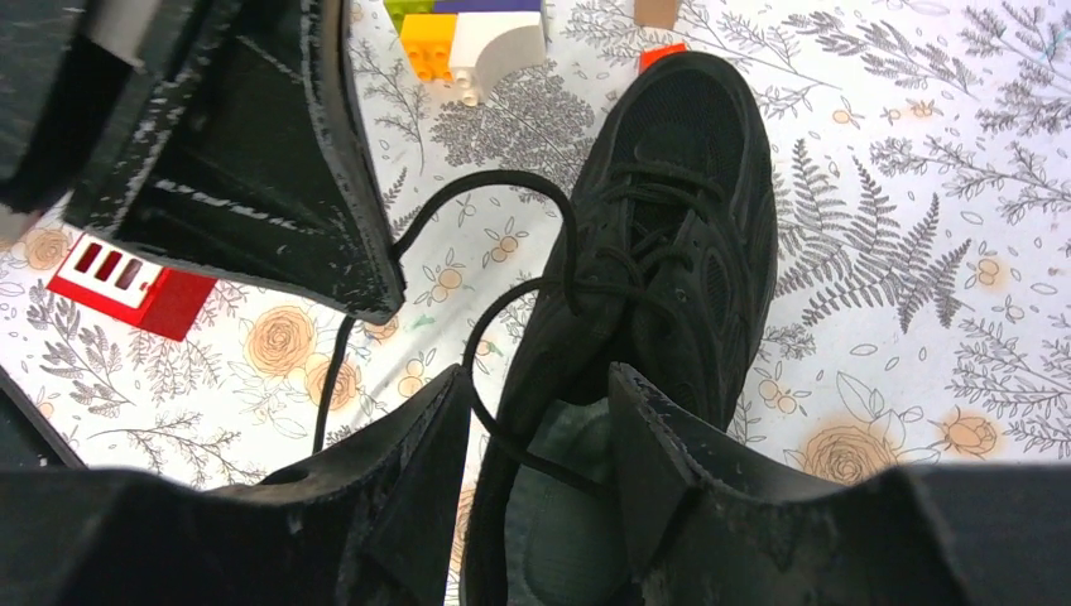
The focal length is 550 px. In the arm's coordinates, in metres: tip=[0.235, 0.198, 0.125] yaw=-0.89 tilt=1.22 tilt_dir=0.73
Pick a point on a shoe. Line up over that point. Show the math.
Shoe: at (671, 259)
Going straight down, the gripper lands at: (546, 390)
Error right in the picture ≈ 0.041 m
Error up in the picture ≈ 0.043 m
Picture right, in the arm's axes = (cos(yaw), sin(yaw)) = (cos(-0.89), sin(-0.89)) = (0.629, -0.777)
Picture up, in the arm's axes = (-sin(yaw), cos(yaw)) = (0.777, 0.629)
Move = error right × picture right + error up × picture up = 0.041 × (0.629, -0.777) + 0.043 × (0.777, 0.629) = (0.059, -0.005) m
New position = tip + move = (0.235, 0.198) + (0.059, -0.005) = (0.294, 0.193) m
Distance to move = √(0.059² + (-0.005)²) = 0.059 m
Lined up already (within 0.02 m)? 0.059 ≥ 0.02, so no
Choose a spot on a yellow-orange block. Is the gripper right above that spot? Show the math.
Yellow-orange block: at (426, 37)
Going straight down, the gripper lands at: (546, 390)
Error right in the picture ≈ -0.076 m
Error up in the picture ≈ 0.216 m
Picture right, in the arm's axes = (cos(yaw), sin(yaw)) = (cos(-0.89), sin(-0.89)) = (0.629, -0.777)
Picture up, in the arm's axes = (-sin(yaw), cos(yaw)) = (0.777, 0.629)
Move = error right × picture right + error up × picture up = -0.076 × (0.629, -0.777) + 0.216 × (0.777, 0.629) = (0.120, 0.195) m
New position = tip + move = (0.235, 0.198) + (0.120, 0.195) = (0.355, 0.393) m
Distance to move = √(0.120² + 0.195²) = 0.229 m
Lined up (within 0.02 m)? 0.229 ≥ 0.02, so no
